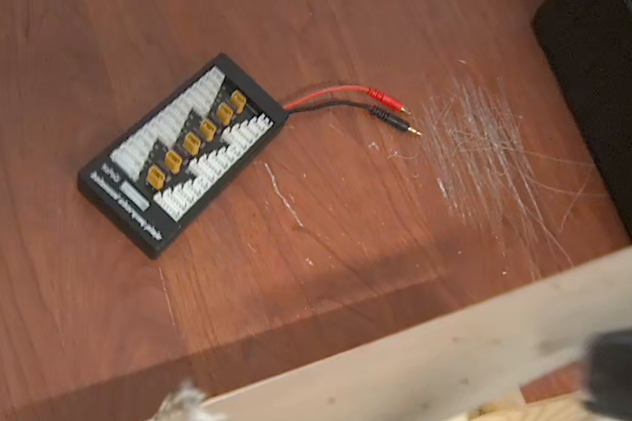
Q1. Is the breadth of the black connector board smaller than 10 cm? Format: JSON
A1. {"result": true}

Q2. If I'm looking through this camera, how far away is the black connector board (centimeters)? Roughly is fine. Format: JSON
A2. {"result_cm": 35}

